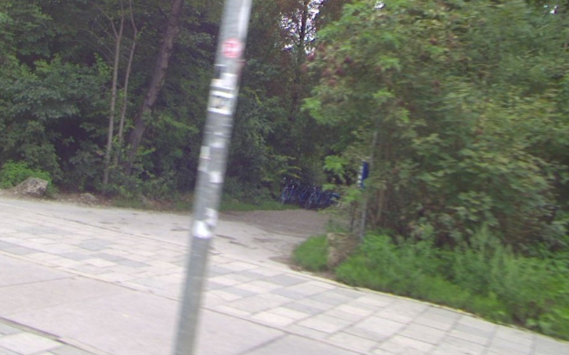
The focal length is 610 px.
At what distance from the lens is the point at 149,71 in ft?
62.4

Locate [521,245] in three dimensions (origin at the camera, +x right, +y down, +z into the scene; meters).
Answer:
(3.24, 0.89, 9.16)

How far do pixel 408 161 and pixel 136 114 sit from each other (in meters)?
11.7

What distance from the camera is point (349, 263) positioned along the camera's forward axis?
27.2ft

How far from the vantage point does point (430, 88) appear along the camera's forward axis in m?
8.46

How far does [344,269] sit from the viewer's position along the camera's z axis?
8.14m

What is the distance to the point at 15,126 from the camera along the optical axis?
41.5 ft

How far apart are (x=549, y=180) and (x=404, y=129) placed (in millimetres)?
1946

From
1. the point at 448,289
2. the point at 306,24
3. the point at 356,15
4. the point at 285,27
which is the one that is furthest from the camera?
the point at 306,24

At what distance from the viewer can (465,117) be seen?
8.19 metres

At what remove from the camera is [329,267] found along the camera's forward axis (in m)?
8.64

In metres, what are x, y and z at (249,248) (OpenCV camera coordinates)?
(-0.55, 1.03, 9.34)

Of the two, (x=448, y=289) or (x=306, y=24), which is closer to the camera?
(x=448, y=289)

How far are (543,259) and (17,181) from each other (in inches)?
383

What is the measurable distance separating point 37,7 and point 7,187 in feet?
12.7

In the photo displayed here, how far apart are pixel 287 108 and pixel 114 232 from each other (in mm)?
22335

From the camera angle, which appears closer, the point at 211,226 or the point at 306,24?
the point at 211,226

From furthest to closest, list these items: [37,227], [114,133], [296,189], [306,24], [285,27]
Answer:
1. [306,24]
2. [285,27]
3. [296,189]
4. [114,133]
5. [37,227]

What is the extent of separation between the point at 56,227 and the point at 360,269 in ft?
13.9

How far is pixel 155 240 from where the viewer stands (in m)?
8.72

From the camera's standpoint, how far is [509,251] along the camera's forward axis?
25.5ft

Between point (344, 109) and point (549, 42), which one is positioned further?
point (549, 42)

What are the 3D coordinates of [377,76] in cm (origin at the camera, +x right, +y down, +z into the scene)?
(132, -142, 913)
